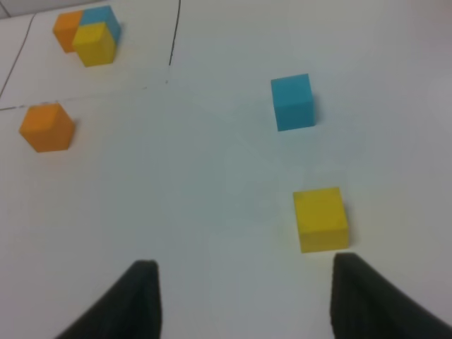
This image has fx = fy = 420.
If a sheet were pulled sideways across the picture so it covered the yellow block at column 319, row 207 before the orange block at column 47, row 127, which side would it come from, left or right? Return JSON.

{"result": "right"}

To centre the yellow block at column 319, row 207 in the photo, should the yellow block at column 319, row 207 be slid right or left, as seen from the camera? Return JSON.

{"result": "left"}

Suppose the gripper picks items starting from the bottom of the frame and working up. Which of the orange block at column 47, row 127 or the yellow block at column 319, row 207 does it pick second? Return JSON.

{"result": "the orange block"}

A person stands in front of the camera, facing it. Which of their hands, left or right, is nearer to the orange block at column 47, row 127? Return JSON.

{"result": "right"}

